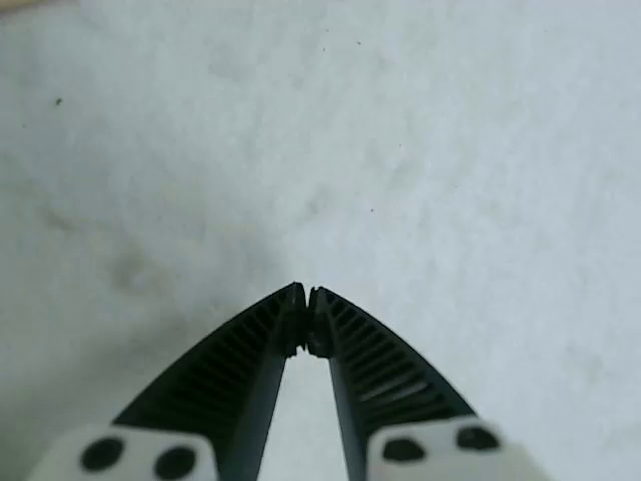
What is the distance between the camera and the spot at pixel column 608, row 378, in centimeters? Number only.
19.9

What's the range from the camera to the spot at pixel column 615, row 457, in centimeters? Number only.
19.7

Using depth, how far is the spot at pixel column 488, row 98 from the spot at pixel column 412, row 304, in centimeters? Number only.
9.2

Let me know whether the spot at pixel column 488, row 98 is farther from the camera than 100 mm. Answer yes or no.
yes

